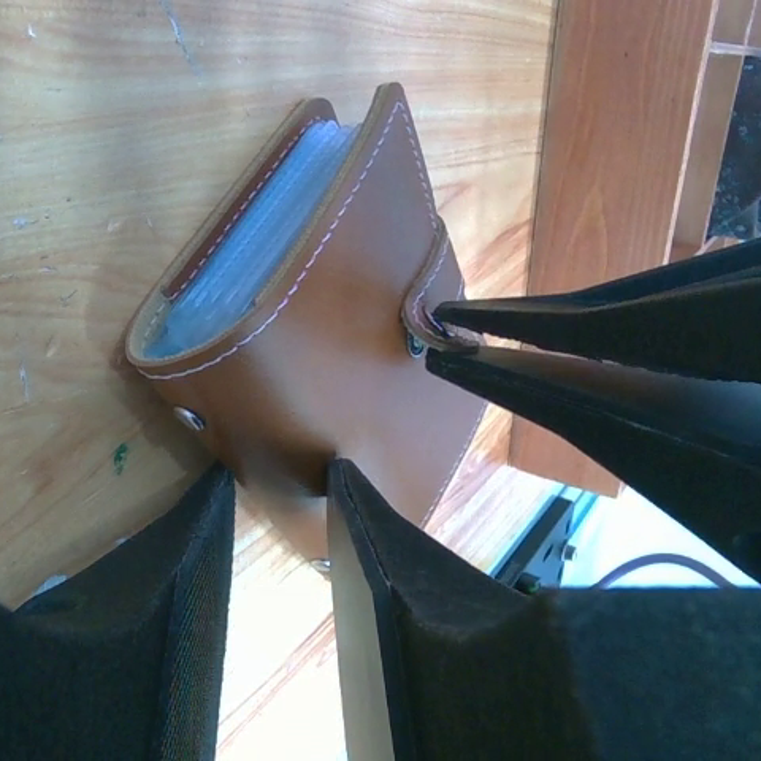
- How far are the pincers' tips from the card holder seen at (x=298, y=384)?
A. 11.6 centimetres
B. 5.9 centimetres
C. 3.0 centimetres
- C
